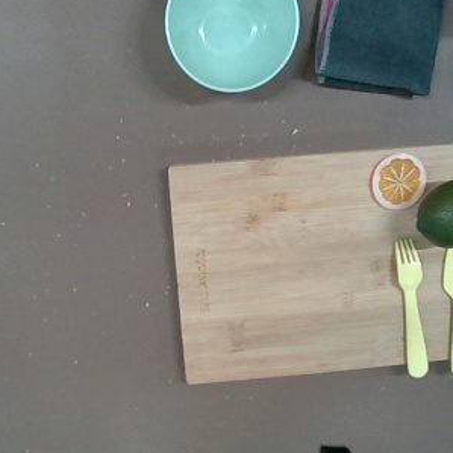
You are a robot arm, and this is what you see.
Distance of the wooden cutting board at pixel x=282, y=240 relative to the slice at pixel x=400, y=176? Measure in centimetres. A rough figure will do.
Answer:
~13 centimetres.
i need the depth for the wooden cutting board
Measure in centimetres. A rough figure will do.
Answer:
~61 centimetres.
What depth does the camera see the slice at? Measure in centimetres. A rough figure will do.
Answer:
~59 centimetres.
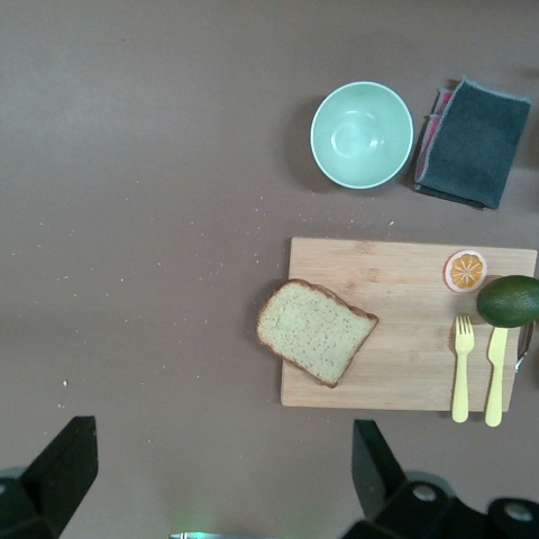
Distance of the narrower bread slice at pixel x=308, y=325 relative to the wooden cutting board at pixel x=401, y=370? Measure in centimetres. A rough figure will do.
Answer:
~15 centimetres.
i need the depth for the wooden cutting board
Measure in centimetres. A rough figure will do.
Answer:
~60 centimetres.
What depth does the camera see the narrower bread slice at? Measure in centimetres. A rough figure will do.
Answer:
~57 centimetres.
